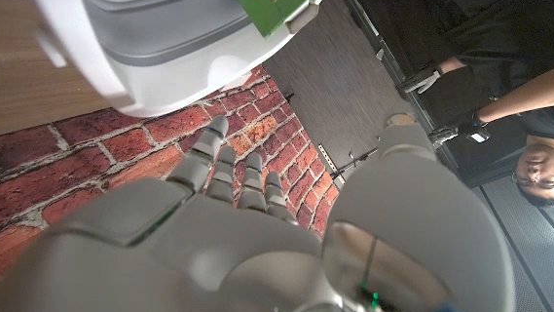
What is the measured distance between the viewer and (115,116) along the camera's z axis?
1.690 ft

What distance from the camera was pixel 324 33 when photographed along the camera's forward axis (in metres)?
1.562

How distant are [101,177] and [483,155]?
221.3 cm

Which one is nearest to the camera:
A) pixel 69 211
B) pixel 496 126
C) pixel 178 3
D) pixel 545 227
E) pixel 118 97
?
pixel 118 97

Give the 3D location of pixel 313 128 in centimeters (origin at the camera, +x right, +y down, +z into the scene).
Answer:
(34.6, -24.3, 202.8)

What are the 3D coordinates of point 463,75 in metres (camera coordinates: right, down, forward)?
(1.297, -0.515, 1.428)

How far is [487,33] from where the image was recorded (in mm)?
688

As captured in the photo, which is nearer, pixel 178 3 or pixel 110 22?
pixel 110 22

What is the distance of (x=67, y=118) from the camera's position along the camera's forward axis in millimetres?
456

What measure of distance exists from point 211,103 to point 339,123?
1420 mm

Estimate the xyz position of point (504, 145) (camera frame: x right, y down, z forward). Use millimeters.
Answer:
(1611, -67, 1437)

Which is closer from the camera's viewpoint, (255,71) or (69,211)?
(69,211)

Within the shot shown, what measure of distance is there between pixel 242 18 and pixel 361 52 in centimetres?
155.1

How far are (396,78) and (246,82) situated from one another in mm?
1230

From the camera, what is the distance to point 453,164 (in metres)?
1.699

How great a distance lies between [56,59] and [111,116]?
0.489 m

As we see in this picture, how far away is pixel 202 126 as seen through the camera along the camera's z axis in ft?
2.186

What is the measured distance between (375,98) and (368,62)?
0.273 metres

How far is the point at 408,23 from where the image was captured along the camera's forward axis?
1.273 metres

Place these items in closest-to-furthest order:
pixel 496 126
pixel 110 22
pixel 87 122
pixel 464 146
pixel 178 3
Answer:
pixel 110 22
pixel 178 3
pixel 87 122
pixel 496 126
pixel 464 146

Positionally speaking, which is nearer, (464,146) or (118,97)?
(118,97)

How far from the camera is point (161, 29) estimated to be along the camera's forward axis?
21.7 cm

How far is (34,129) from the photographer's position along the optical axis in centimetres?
41.9
